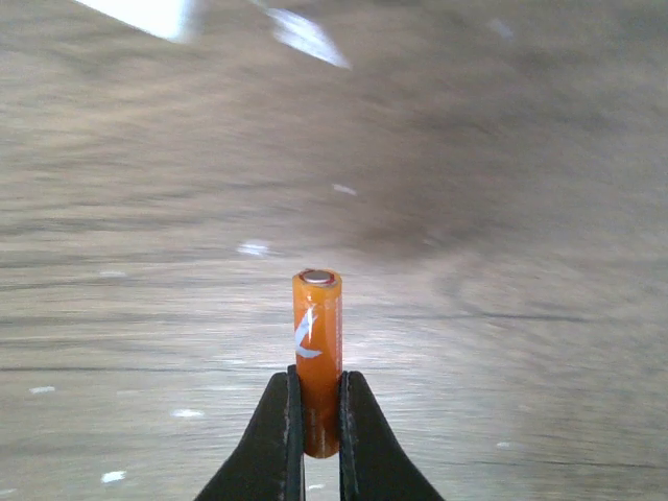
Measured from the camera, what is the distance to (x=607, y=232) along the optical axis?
13.2 centimetres

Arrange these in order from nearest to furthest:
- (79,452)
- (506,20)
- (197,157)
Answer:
1. (506,20)
2. (197,157)
3. (79,452)

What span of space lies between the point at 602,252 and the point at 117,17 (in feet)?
0.590

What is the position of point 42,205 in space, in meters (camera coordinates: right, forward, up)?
(-0.111, 0.155, 0.017)

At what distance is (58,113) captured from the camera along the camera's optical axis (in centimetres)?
14.5

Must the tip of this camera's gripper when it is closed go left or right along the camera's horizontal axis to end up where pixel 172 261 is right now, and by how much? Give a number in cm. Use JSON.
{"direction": "left", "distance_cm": 6.2}

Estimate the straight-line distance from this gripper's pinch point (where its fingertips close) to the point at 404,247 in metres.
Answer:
0.063

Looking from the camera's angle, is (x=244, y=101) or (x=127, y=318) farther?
(x=127, y=318)

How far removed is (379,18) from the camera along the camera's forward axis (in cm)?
12.6

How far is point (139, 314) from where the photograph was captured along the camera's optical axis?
0.161 metres

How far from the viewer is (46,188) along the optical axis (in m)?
0.153

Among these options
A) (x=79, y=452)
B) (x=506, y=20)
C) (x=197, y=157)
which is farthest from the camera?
(x=79, y=452)

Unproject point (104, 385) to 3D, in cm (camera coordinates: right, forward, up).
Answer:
(-9.6, 17.1, -5.7)

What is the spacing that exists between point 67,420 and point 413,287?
0.162 metres

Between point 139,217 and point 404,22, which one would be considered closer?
point 404,22

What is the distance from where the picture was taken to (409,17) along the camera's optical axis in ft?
0.408

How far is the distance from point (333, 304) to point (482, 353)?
89 mm

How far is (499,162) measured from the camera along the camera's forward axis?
0.131 m

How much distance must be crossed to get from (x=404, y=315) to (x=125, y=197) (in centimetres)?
11.1

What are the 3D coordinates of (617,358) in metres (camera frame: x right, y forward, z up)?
(0.101, 0.142, -0.038)

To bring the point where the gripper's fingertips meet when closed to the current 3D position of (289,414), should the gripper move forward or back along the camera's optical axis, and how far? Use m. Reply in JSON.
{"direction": "back", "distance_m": 0.024}

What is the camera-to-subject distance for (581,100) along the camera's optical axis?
0.124 meters

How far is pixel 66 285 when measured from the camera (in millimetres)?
162

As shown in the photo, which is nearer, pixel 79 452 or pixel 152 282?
pixel 152 282

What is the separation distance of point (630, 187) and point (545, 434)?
0.309 ft

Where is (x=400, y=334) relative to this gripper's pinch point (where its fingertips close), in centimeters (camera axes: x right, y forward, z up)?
(2.4, 5.5, 0.3)

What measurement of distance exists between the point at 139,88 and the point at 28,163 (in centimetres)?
5.4
